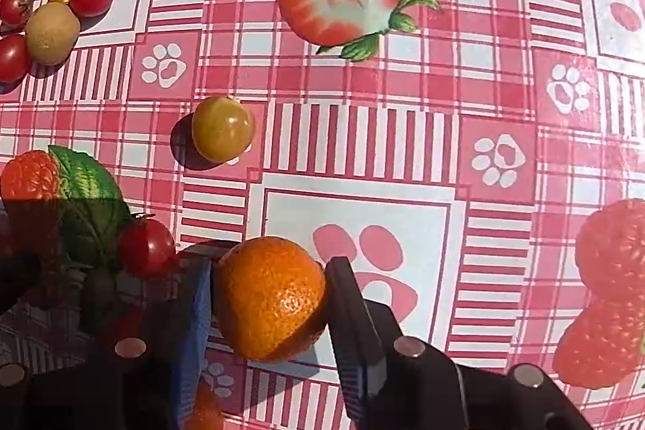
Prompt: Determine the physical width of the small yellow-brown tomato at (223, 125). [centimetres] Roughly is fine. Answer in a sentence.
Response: The small yellow-brown tomato at (223, 125) is approximately 2 centimeters in width.

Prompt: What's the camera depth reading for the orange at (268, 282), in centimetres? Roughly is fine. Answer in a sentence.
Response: Looking through the camera, the orange at (268, 282) is about 10 centimeters away.

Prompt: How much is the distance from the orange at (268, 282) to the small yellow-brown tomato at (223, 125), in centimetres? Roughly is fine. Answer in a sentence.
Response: The straight-line distance between the orange at (268, 282) and the small yellow-brown tomato at (223, 125) is 5 centimeters.

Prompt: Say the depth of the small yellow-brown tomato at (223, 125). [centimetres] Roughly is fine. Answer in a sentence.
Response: The depth of the small yellow-brown tomato at (223, 125) is 13 centimeters.

